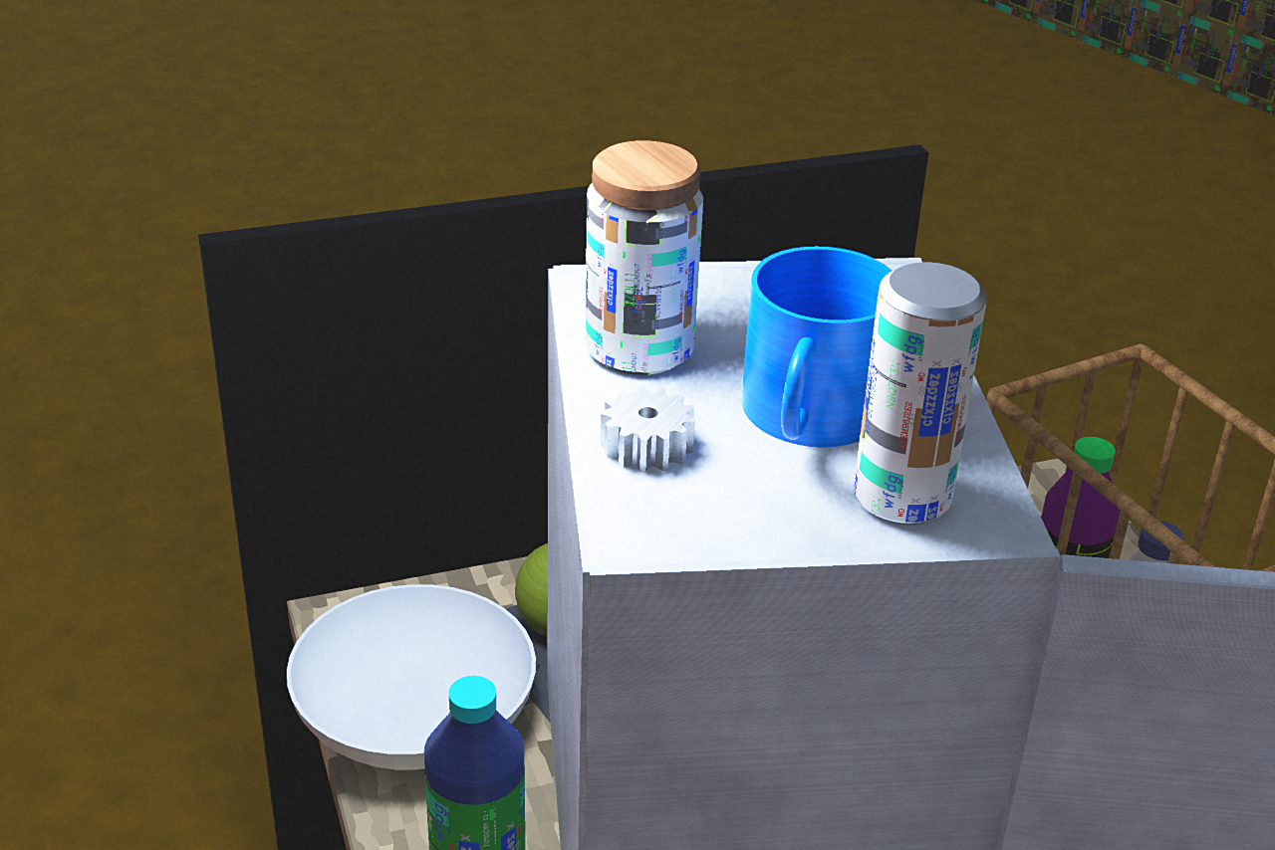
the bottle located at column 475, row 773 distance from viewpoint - 3.6 feet.
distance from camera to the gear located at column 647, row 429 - 3.1 feet.
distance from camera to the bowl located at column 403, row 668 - 4.4 feet.
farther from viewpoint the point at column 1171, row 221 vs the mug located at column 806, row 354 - The point at column 1171, row 221.
